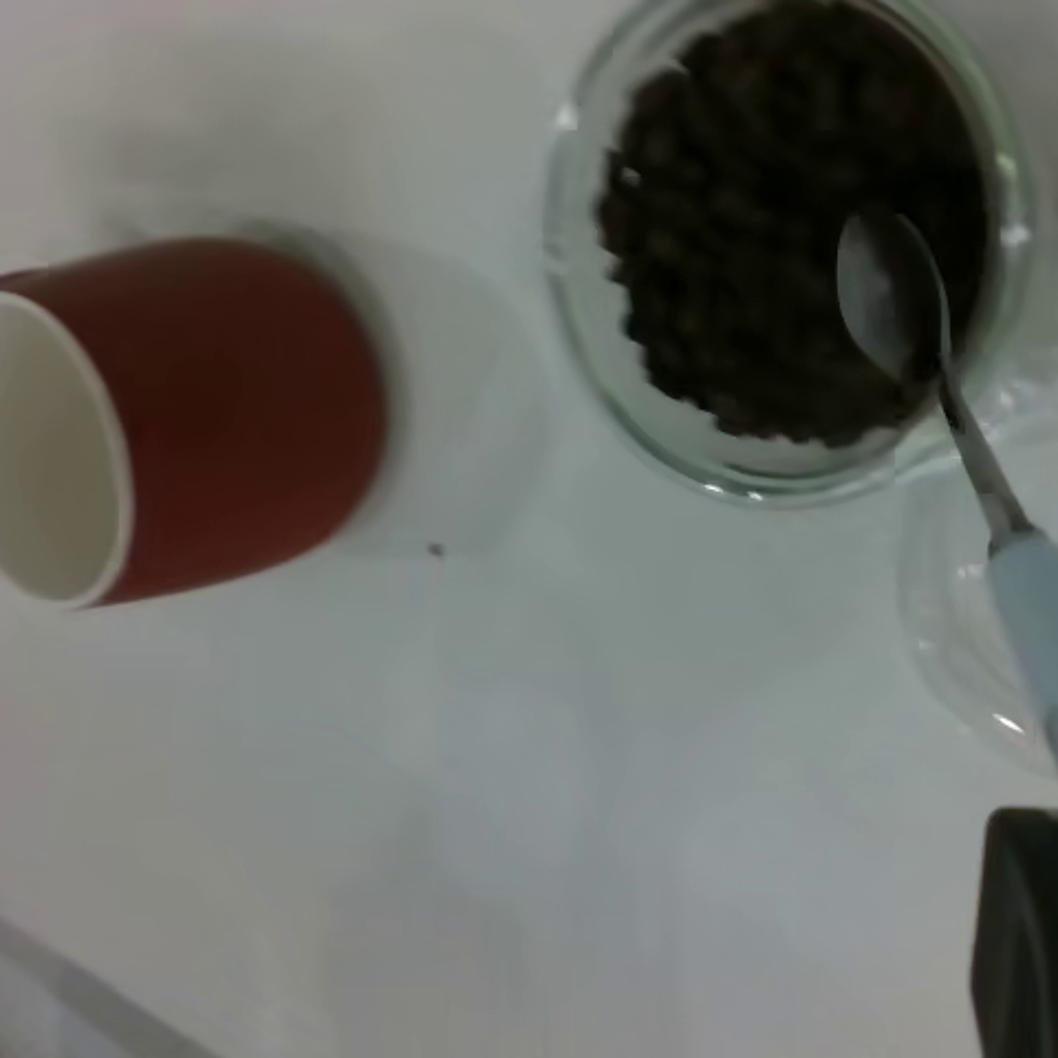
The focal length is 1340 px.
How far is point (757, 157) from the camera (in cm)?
23.1
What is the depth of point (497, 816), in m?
0.401
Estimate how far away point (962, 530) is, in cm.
29.7
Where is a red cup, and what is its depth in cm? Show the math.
Location: (164, 424)
Edges: (125, 252), (195, 586)
Size in the image = √((195 - 125)² + (586 - 252)²) = 341 px
True size ≈ 8.7 cm
Distance = focal length × true size / size in the image = 1340 × 8.7 / 341 = 34.2 cm
